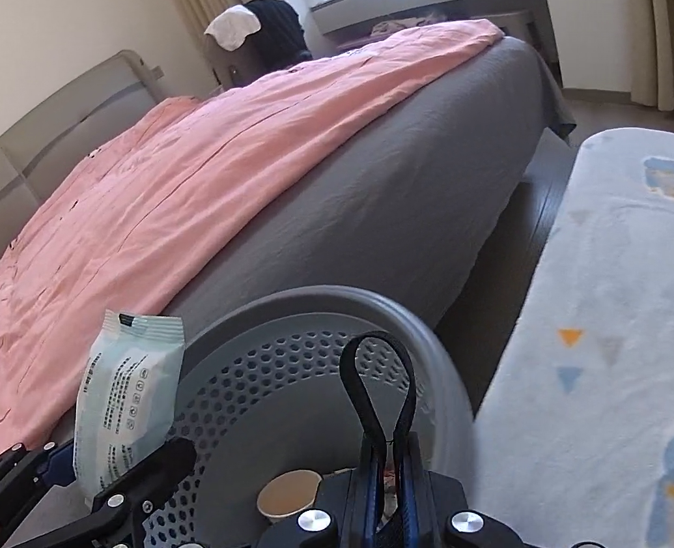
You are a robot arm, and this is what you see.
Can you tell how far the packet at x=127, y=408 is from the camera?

The depth is 13.6 cm.

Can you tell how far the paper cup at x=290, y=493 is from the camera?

The depth is 34.9 cm.

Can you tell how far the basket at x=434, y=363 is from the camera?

The depth is 20.4 cm.

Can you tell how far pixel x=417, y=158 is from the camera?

The depth is 51.7 cm.

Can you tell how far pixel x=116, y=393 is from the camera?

The depth is 14.1 cm.

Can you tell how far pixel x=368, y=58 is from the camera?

The depth is 68.8 cm.

